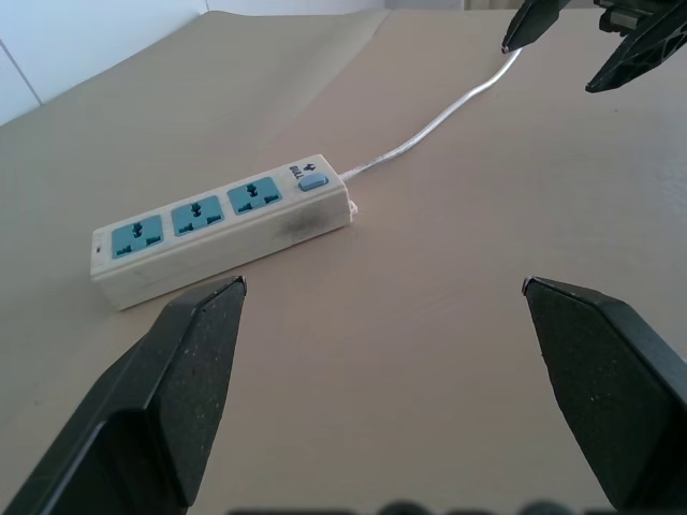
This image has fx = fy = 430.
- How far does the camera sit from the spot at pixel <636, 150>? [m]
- about 0.337 m
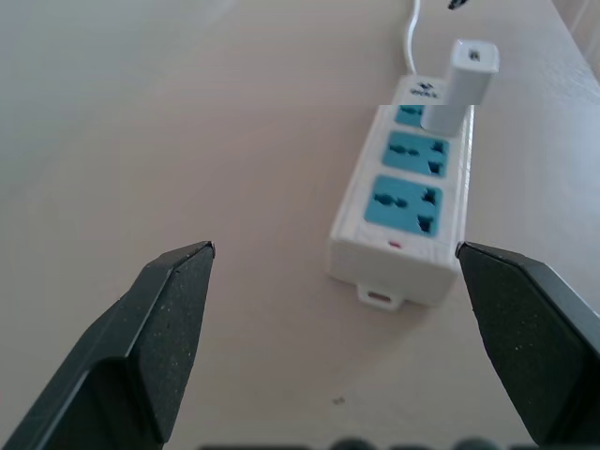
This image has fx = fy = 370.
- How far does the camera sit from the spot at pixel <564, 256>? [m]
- about 0.201 m
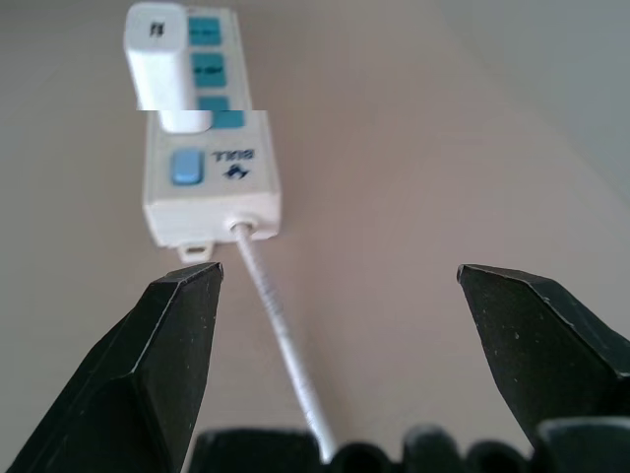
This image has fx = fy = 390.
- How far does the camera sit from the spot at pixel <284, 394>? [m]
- about 0.162 m
